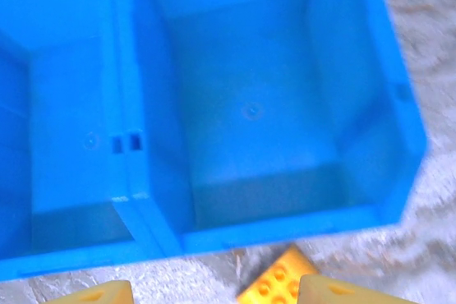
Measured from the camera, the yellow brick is twenty-four centimetres away.
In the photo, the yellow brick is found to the right of the gripper.
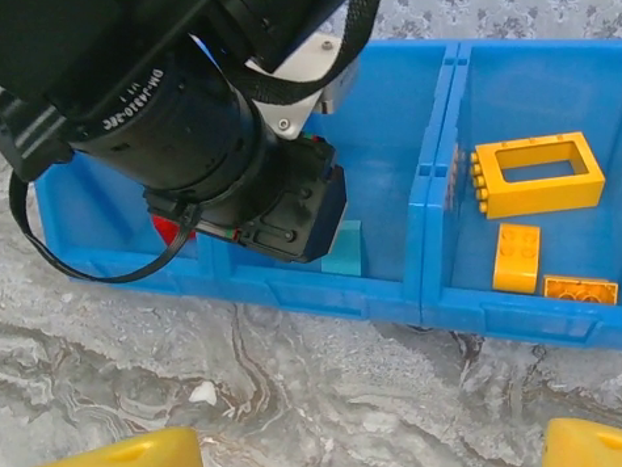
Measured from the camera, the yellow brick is thirty-nine centimetres away.
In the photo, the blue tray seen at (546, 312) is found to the right of the gripper.
